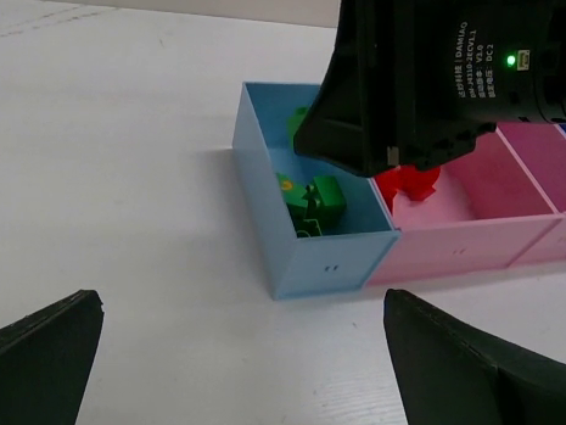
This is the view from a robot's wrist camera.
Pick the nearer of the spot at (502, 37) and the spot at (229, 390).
spot at (502, 37)
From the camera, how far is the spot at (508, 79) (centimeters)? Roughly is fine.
19
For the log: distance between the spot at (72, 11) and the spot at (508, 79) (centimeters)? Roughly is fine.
50
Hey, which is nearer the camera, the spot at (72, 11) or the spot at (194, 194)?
spot at (194, 194)
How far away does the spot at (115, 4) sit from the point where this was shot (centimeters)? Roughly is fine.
55
